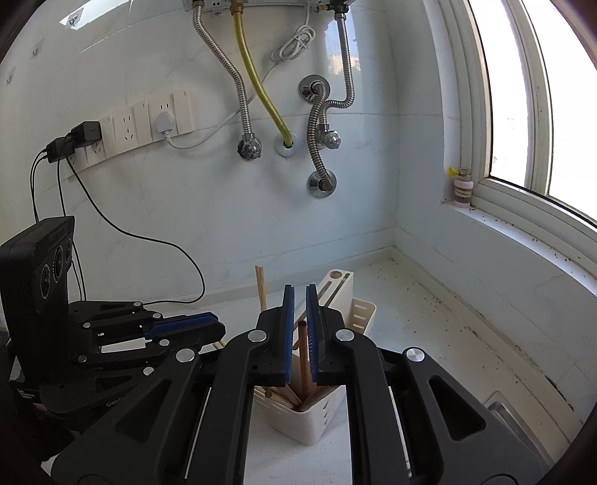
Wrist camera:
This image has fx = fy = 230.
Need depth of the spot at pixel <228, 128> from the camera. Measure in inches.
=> approximately 15.4in
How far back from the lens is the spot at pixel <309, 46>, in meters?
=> approximately 0.353m
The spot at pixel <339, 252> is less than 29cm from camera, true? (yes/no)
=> no
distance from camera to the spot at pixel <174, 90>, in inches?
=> approximately 12.8in
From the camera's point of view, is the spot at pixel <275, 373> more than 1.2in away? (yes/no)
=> yes
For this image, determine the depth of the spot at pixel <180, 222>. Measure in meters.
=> approximately 0.440m
